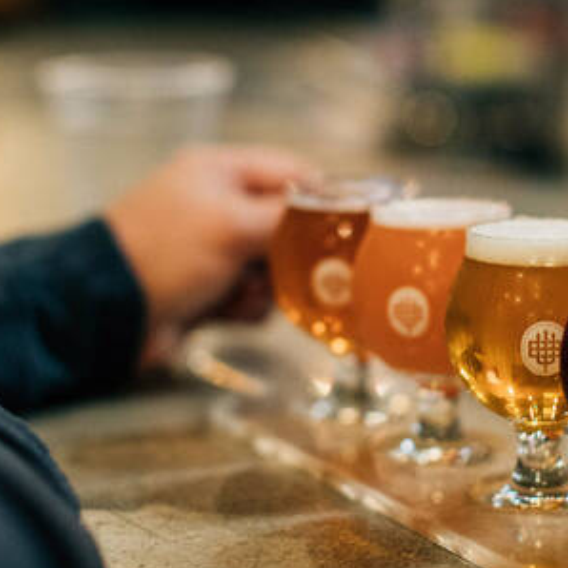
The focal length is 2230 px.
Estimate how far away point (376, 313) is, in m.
0.90
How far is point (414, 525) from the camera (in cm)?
84.1
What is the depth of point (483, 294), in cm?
82.4
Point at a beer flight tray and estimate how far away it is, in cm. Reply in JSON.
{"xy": [544, 534], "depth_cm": 81.0}
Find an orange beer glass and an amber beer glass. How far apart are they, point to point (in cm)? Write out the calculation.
Orange beer glass: at (418, 315), depth ≈ 88.5 cm
Amber beer glass: at (527, 347), depth ≈ 81.2 cm
Gap in the image plane ≈ 4.0 cm
Depth gap = 88.5 - 81.2 = 7.3 cm
Distance = sqrt(gap in the image plane^2 + depth gap^2) = sqrt(4.0^2 + 7.3^2) = 8.3 cm
